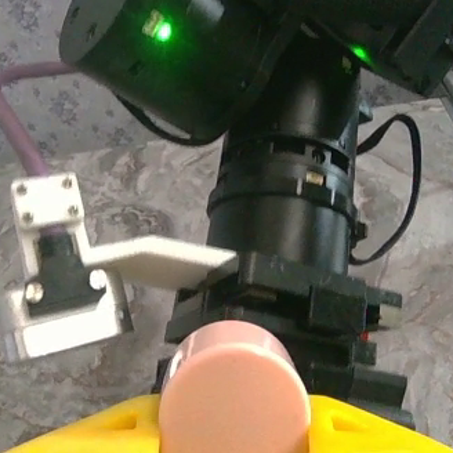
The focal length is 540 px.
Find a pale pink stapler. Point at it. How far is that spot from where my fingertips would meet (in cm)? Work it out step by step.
Where the fingertips would meet: pixel (231, 431), depth: about 9.3 cm
Pale pink stapler: pixel (234, 420), depth: about 7.4 cm
Ahead = object depth - fingertip depth = 7.4 - 9.3 = -1.9 cm
Right of the fingertips: about 0.0 cm
Down from the fingertips: about -0.9 cm
Straight-line distance = sqrt(ahead^2 + right^2 + down^2) = sqrt((-1.9)^2 + 0.0^2 + (-0.9)^2) = 2.1 cm
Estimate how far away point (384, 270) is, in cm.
42.1
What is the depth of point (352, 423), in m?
0.079
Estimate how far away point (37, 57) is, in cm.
68.3
